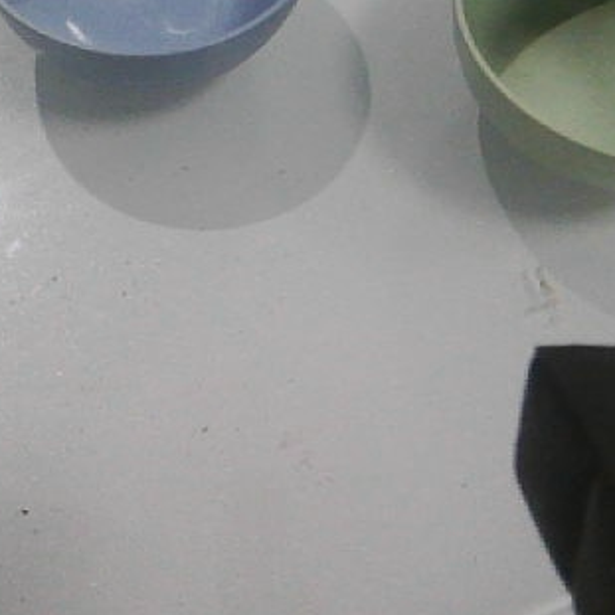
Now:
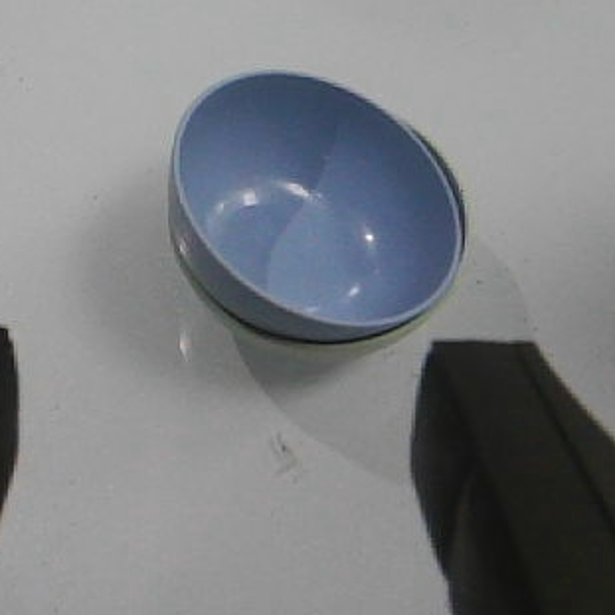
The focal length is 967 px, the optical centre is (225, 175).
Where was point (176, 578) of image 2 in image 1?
[390, 384]
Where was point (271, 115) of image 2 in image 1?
out of view
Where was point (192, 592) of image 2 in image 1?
[406, 404]
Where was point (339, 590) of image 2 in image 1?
hidden
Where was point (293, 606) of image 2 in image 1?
hidden
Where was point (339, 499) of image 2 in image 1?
hidden
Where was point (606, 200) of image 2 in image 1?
out of view
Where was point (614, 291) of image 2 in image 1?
out of view
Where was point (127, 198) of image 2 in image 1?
out of view
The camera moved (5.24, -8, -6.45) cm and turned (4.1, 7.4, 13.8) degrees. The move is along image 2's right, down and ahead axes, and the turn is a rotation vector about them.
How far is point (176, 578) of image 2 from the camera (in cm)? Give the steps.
In image 1: (390, 384)
Lens distortion: small
With the camera's turn undone = (390, 384) rotated by (-4.1, -7.4, -13.8) degrees = (320, 422)
Disparity in y = 422 − 578 = -156 px
Pixels from centre = 422 − 175 = 247 px
Depth = (focal length × move down − pixels from centre × move ahead) / disparity = (967 × (-8) − 247 × (-6.45)) / (-156) = (-7736 − (-1593.15)) / (-156) = -6142.85 / (-156) = 39.4 cm
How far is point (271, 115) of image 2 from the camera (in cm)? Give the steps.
In image 1: out of view, so can't triangulate
Depth by eye ≈ 46.8 cm
